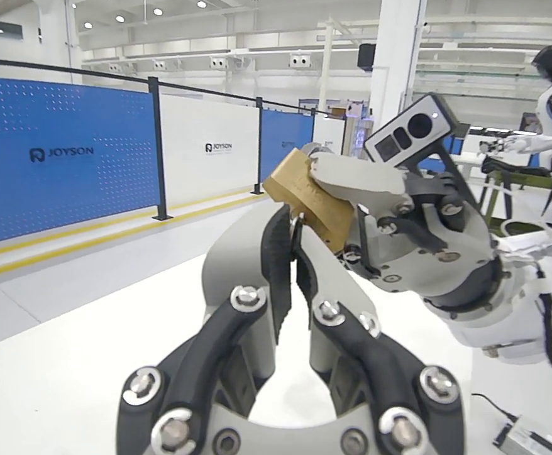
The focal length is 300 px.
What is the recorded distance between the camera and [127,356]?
1.412ft

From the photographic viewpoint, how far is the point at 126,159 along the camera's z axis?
2.375 metres

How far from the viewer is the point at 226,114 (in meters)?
3.175

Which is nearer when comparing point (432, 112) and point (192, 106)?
point (432, 112)

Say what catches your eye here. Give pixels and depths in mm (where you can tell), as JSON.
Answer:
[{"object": "key", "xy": [298, 225]}, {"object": "brass lock", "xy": [304, 191], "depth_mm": 130}]

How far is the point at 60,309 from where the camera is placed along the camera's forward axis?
4.768 ft

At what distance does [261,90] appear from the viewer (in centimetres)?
669.2

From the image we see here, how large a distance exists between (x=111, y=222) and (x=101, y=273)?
0.731 metres

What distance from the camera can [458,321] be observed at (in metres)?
0.218

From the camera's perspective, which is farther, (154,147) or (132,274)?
(154,147)

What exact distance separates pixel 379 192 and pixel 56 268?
6.993 ft

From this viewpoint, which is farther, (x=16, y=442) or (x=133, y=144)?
(x=133, y=144)

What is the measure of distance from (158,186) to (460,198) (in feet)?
9.162

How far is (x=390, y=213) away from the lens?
148mm

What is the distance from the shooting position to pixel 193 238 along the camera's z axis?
2376 mm

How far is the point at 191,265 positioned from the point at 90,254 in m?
1.640

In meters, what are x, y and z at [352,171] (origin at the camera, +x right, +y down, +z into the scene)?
(0.036, -0.026, 0.140)

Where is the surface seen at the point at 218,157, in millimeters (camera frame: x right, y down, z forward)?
(-606, -741, 3249)
